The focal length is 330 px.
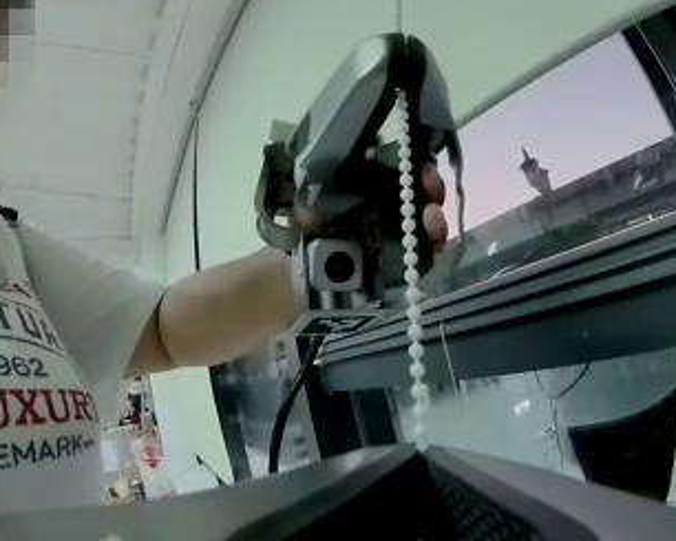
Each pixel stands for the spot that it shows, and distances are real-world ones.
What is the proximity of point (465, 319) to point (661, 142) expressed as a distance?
1.116ft

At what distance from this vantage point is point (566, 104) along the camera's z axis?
345 mm

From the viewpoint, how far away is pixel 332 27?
0.718 metres

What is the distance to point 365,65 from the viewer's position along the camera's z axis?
12.5cm

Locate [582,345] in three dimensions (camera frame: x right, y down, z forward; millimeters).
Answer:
(274, 86, 306)

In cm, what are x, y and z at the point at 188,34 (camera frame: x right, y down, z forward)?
(-80.1, -116.8, 149.7)

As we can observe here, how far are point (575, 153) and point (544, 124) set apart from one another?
64 mm

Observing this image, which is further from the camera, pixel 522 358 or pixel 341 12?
pixel 341 12

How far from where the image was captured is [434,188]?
0.158 meters

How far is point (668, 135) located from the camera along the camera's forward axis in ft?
0.783

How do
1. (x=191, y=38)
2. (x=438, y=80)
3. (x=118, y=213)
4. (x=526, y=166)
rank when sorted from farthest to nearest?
(x=118, y=213) → (x=191, y=38) → (x=526, y=166) → (x=438, y=80)

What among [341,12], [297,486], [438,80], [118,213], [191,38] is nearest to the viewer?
[297,486]

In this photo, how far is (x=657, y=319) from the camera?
236 millimetres

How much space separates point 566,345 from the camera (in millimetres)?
322

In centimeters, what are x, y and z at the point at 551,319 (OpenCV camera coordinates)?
(25.0, 5.8, 33.8)

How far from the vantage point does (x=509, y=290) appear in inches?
15.23

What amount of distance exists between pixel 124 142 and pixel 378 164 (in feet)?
9.747

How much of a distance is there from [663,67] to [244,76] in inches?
53.21

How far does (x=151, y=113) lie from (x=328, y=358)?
2.183 m

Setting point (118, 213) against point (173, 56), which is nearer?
point (173, 56)

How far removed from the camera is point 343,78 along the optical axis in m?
0.140

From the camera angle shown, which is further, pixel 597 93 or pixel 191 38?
pixel 191 38

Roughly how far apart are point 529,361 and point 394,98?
0.369 metres
